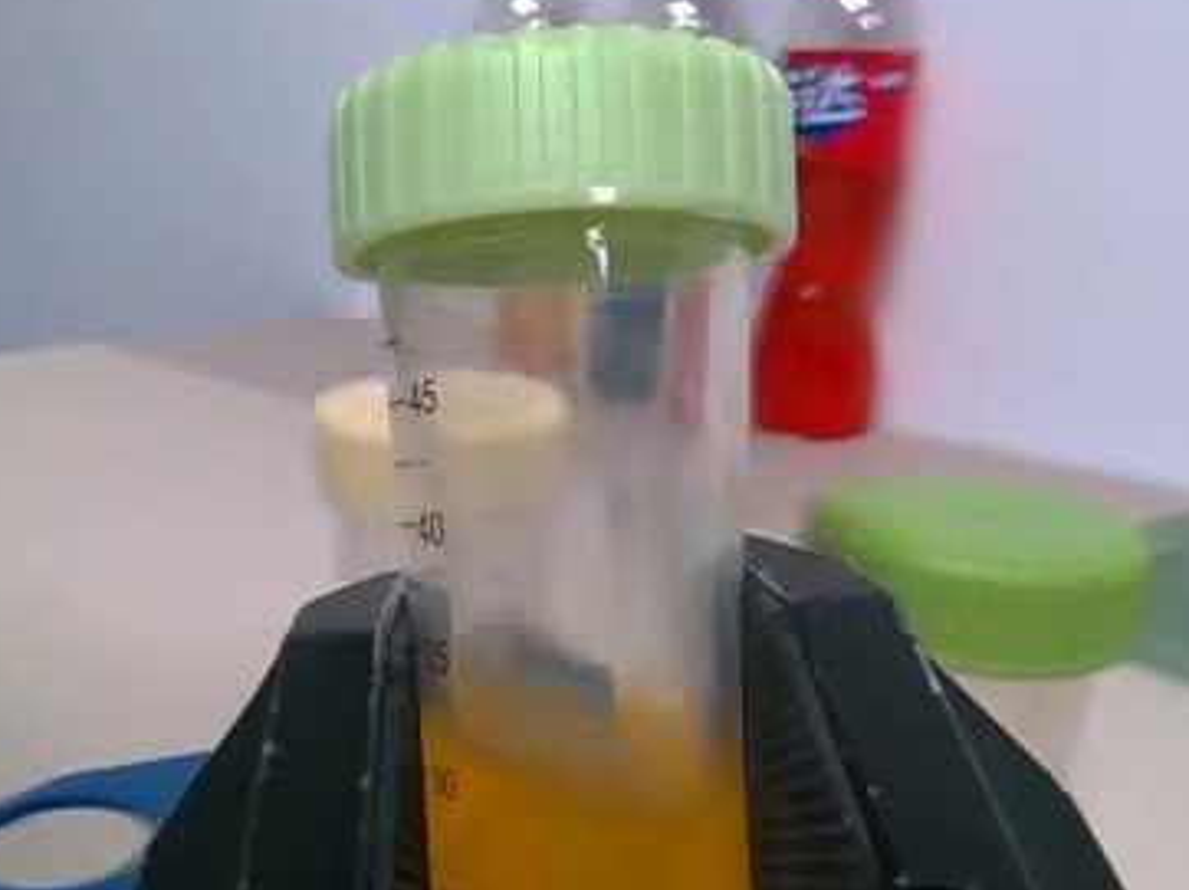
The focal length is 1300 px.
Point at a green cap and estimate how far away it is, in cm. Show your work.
Location: (609, 123)
Endpoints: (332, 160), (791, 133)
Apparent size = sqrt((791 - 332)^2 + (160 - 133)^2) = 460 px
Physical size: about 3.0 cm
Depth = focal length * physical size / apparent size = 1300 * 3.0 / 460 = 8.5 cm
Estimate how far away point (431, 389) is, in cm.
8.6
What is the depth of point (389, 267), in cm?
8.7
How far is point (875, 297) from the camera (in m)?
0.611
